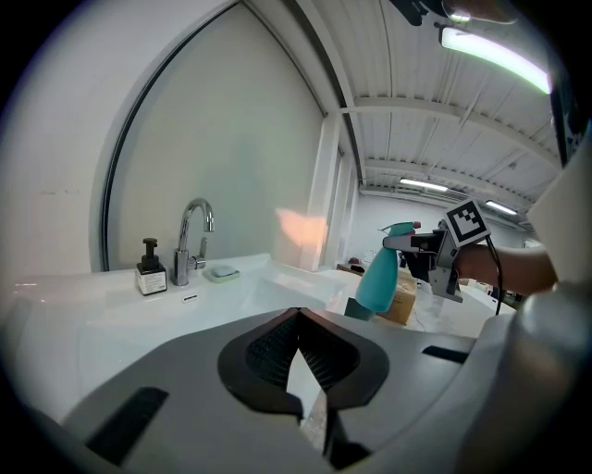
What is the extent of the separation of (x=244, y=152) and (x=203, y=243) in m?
0.58

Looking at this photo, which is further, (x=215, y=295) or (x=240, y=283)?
(x=240, y=283)

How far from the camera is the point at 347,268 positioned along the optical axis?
203.1cm

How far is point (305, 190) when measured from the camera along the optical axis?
4.810ft

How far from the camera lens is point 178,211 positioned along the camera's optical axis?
46.1 cm

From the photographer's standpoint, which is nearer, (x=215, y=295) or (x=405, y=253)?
(x=405, y=253)

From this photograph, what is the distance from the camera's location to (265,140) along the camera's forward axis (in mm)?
817

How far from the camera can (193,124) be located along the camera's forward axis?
1.375ft

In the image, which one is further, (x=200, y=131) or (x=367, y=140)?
(x=367, y=140)

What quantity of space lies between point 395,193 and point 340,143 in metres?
2.87

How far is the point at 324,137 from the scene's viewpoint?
5.218 ft

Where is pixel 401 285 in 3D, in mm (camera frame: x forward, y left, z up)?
(1708, -1557, -726)

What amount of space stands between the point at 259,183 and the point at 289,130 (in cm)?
60.5

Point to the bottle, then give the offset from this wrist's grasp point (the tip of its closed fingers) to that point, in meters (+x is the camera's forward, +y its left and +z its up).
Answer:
(378,279), offset (0.146, -0.161, -0.034)

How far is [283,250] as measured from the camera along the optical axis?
1.25 metres

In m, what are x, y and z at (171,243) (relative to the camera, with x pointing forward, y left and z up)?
(0.451, 0.502, -0.026)

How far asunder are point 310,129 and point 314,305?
1692mm

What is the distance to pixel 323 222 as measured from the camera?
1.59 m
